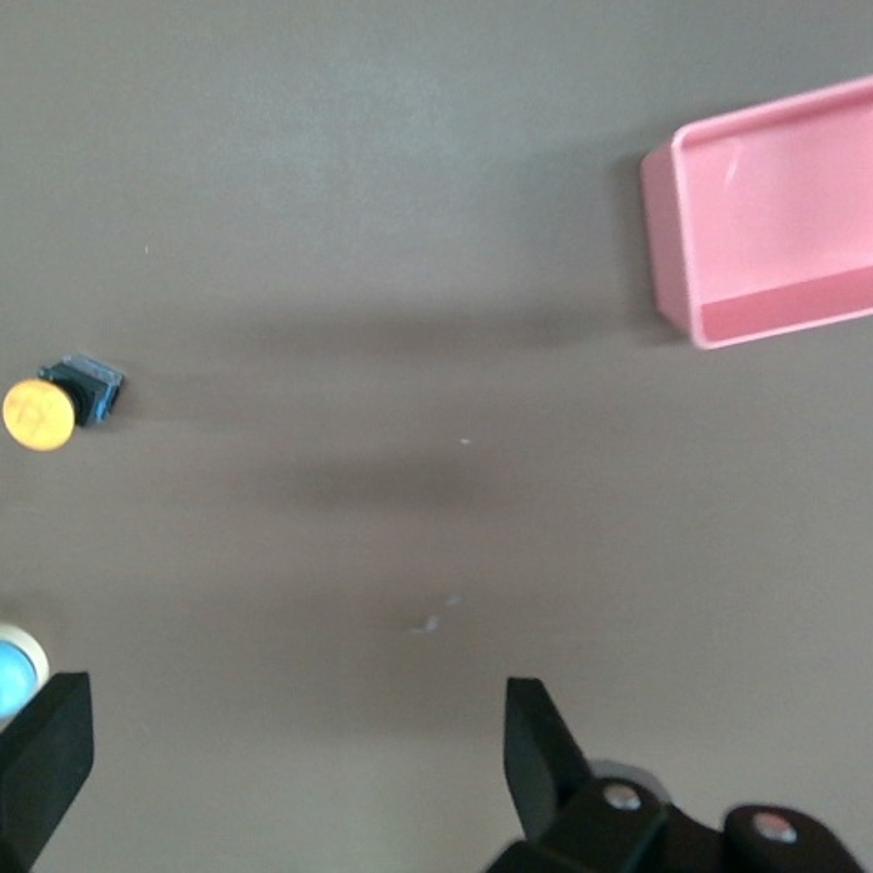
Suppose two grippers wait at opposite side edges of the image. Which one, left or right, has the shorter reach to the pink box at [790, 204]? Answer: right
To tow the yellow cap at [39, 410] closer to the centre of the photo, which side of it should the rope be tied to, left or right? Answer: right
